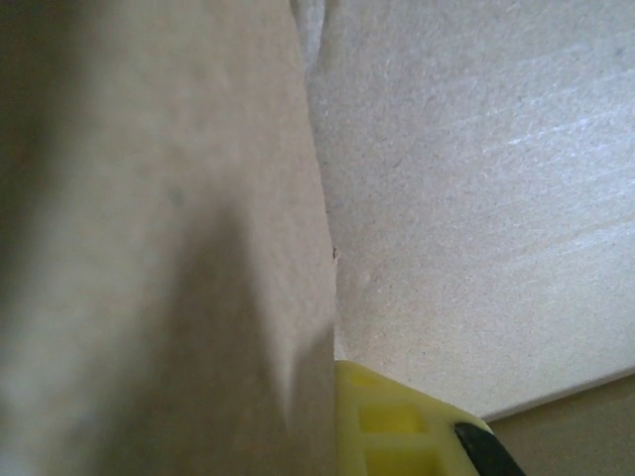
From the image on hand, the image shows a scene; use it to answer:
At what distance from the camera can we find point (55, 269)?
0.038 meters

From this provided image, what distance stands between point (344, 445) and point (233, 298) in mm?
28

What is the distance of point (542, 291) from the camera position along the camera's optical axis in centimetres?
13.4

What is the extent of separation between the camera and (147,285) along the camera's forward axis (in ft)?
0.142

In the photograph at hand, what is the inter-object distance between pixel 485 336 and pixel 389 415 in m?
0.081

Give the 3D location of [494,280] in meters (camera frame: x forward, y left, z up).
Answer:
(0.132, -0.059, -0.014)

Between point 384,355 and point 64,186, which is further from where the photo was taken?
point 384,355

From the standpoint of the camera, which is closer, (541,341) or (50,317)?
(50,317)

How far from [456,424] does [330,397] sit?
0.070 ft

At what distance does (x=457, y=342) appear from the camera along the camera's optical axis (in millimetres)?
138

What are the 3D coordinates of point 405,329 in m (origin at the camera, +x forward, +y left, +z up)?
(0.136, -0.030, -0.032)

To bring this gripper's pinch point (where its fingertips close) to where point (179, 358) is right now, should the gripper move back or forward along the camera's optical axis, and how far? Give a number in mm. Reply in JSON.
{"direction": "back", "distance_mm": 49}

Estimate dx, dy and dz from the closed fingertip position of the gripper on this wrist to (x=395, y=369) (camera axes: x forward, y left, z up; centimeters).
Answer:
(4.6, -2.5, -1.3)

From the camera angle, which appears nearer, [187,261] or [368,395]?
[187,261]

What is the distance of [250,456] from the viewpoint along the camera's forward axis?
5.1 cm

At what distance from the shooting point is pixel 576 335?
0.462ft

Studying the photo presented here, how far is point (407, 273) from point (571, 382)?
0.083 m

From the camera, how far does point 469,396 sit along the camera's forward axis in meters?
0.141

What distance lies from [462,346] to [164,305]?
120 millimetres

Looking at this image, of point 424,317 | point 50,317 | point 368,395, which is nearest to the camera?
point 50,317

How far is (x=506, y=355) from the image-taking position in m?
0.140

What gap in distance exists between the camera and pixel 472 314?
13.5cm

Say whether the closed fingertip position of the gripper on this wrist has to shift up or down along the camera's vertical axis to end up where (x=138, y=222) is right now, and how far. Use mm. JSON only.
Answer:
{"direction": "up", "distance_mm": 36}

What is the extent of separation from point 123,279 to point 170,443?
0.019 metres

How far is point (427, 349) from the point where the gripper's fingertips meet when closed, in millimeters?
57

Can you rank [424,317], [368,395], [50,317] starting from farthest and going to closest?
[424,317] > [368,395] > [50,317]

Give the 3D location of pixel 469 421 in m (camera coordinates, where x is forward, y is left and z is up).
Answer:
(0.064, -0.025, -0.030)
